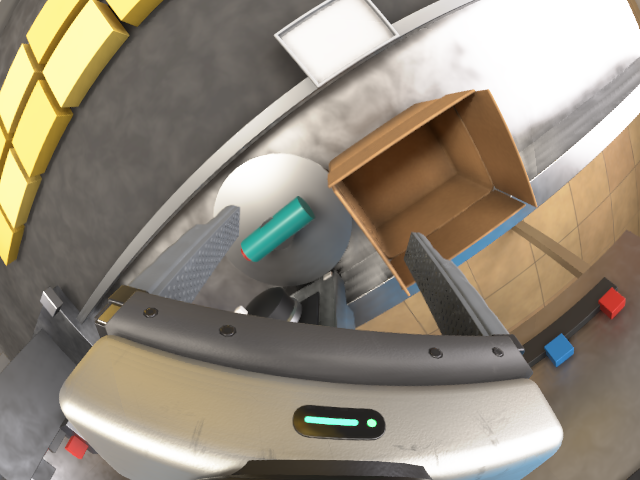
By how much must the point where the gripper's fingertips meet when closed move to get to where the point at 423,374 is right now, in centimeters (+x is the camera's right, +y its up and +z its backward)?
(2.3, -4.0, 14.4)

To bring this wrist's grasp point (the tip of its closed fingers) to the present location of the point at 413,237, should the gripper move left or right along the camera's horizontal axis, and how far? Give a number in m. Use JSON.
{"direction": "right", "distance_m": 0.065}

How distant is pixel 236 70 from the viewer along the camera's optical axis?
0.364 metres

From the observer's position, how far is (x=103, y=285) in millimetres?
497

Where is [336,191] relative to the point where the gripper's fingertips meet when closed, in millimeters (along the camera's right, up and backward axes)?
(11, 37, -31)

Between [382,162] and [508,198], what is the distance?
20.4 centimetres

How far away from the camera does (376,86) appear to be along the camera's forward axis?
38.3 cm

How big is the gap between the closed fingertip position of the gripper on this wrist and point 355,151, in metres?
0.175

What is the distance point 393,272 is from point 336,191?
9.8 cm

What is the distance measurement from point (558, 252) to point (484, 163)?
3.750ft

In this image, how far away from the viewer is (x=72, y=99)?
0.335 metres

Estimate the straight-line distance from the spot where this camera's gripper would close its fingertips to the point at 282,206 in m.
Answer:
0.216

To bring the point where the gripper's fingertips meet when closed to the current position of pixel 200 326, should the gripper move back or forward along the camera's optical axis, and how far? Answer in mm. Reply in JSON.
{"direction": "back", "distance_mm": 139}

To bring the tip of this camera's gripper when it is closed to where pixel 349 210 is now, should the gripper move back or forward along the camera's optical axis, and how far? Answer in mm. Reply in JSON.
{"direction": "forward", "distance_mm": 37}

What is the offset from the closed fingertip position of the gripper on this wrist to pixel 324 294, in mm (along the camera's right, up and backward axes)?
(3, -87, -211)

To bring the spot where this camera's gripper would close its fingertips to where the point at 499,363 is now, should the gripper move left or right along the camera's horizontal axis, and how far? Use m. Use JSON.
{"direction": "right", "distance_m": 0.051}

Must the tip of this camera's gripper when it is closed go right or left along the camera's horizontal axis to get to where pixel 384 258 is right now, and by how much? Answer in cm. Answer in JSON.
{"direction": "right", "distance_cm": 5.8}

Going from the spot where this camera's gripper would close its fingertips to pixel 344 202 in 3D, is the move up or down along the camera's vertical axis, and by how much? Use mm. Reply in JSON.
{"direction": "up", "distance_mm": 28}

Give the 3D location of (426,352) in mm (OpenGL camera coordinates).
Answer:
(30, -32, -72)

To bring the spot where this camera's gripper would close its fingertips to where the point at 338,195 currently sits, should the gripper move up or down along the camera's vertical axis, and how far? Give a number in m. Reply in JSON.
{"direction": "up", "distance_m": 0.034}
